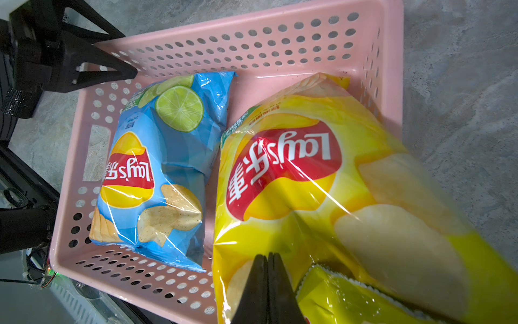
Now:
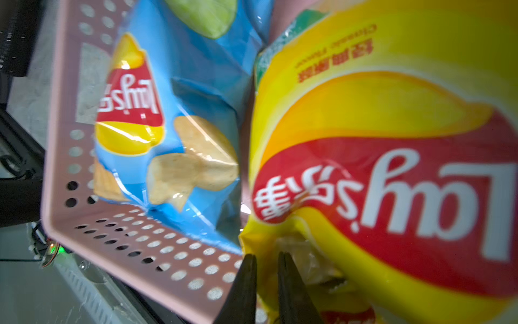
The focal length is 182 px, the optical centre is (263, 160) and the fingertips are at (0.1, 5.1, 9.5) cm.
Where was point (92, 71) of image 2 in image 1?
[96, 136]
